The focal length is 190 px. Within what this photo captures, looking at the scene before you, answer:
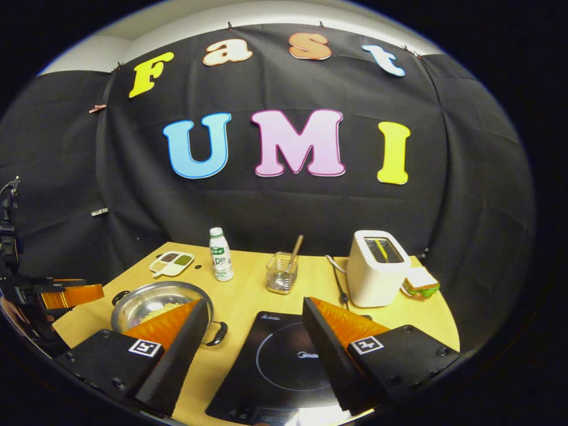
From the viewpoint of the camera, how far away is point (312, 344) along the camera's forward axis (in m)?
0.293

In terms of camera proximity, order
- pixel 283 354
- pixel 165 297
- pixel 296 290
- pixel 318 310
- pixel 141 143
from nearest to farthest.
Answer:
pixel 318 310, pixel 283 354, pixel 165 297, pixel 296 290, pixel 141 143

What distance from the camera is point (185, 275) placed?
0.581 meters

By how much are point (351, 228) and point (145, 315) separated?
85.7 cm

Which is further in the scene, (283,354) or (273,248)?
(273,248)

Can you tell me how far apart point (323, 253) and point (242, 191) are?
0.495m

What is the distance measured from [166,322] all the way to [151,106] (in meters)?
1.019

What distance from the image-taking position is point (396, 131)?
0.662 meters

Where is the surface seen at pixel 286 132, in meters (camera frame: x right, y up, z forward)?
(0.021, 0.366, 0.707)

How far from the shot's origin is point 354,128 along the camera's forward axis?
0.683 m

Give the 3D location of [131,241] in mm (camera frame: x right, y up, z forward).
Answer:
(-868, -186, 818)

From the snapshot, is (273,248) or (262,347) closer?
(262,347)

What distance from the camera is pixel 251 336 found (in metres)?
0.316

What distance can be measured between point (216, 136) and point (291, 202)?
0.458 m

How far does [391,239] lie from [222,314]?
55.2 centimetres

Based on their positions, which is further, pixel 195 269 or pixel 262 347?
pixel 195 269

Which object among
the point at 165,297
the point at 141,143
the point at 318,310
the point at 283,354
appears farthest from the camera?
the point at 141,143

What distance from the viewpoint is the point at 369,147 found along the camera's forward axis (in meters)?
0.704

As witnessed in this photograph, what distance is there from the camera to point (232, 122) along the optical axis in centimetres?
69.6

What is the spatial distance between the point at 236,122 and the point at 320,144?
362 mm

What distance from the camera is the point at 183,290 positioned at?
1.366ft

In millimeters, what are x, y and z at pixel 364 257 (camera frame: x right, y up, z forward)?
(209, -124, 445)

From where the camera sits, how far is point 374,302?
0.414m
